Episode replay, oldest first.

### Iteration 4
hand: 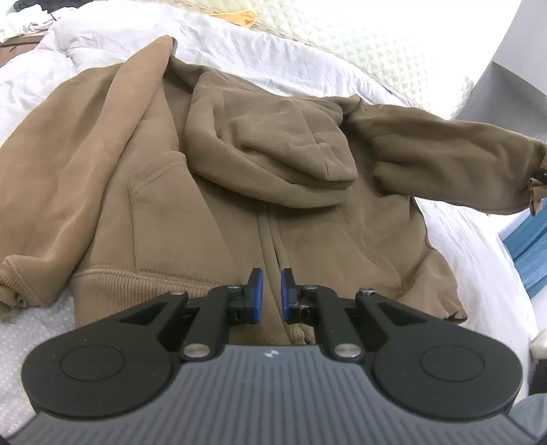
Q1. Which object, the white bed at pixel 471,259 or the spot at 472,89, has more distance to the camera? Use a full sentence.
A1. Out of the white bed at pixel 471,259 and the spot at 472,89, the one further from the camera is the spot at 472,89.


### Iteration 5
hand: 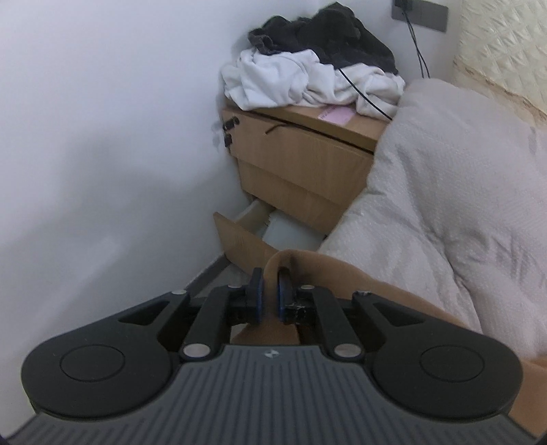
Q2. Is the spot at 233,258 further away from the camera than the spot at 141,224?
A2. Yes

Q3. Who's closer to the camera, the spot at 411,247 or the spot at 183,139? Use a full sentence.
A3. In this photo, of the spot at 411,247 and the spot at 183,139, the one closer to the camera is the spot at 411,247.

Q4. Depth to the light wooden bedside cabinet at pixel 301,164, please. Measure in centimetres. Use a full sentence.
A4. The picture puts the light wooden bedside cabinet at pixel 301,164 at a depth of 56.6 cm.


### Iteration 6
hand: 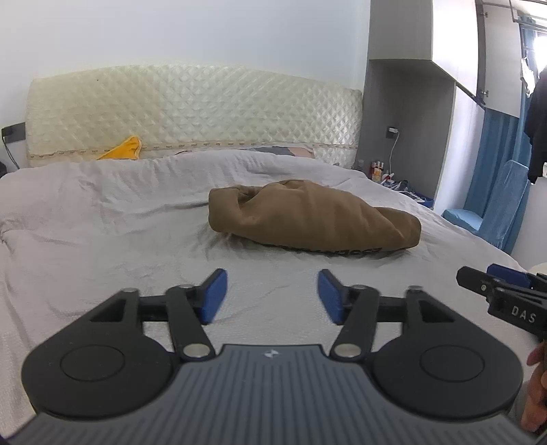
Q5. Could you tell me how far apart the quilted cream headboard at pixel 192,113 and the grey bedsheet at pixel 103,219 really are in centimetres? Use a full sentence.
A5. The grey bedsheet at pixel 103,219 lies at a distance from the quilted cream headboard at pixel 192,113 of about 67.1 cm.

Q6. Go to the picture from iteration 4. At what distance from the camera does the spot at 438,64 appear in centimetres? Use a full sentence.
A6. The spot at 438,64 appears at a camera distance of 106.1 cm.

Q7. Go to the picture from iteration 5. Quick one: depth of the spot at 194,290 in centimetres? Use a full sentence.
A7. The distance between the lens and the spot at 194,290 is 84.2 cm.

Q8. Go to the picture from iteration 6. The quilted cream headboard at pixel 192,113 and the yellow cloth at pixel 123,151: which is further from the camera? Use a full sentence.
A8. Checking the quilted cream headboard at pixel 192,113 against the yellow cloth at pixel 123,151, the farther from the camera turns out to be the quilted cream headboard.

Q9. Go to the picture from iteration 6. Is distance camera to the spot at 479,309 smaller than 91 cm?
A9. Yes

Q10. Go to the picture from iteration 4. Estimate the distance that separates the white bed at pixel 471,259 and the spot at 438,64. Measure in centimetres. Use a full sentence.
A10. In the real scene, the white bed at pixel 471,259 and the spot at 438,64 are separated by 118.9 cm, point to point.

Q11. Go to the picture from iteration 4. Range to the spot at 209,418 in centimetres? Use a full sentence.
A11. The depth of the spot at 209,418 is 3.9 cm.

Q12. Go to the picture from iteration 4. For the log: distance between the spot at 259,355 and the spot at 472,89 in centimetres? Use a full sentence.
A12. The estimated distance from the spot at 472,89 to the spot at 259,355 is 196.1 cm.

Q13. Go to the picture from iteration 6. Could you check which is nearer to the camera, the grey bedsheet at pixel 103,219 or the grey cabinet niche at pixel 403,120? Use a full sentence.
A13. Of the two, the grey bedsheet at pixel 103,219 and the grey cabinet niche at pixel 403,120, the one nearest the camera is the grey bedsheet.

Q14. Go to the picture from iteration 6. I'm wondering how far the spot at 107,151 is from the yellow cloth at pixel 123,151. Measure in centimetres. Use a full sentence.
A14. The actual distance between the yellow cloth at pixel 123,151 and the spot at 107,151 is close to 11.9 cm.

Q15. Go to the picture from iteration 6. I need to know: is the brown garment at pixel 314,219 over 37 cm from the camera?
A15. Yes

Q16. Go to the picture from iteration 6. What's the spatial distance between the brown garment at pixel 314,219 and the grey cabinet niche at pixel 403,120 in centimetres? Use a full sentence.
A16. The Euclidean distance from the brown garment at pixel 314,219 to the grey cabinet niche at pixel 403,120 measures 140.9 cm.

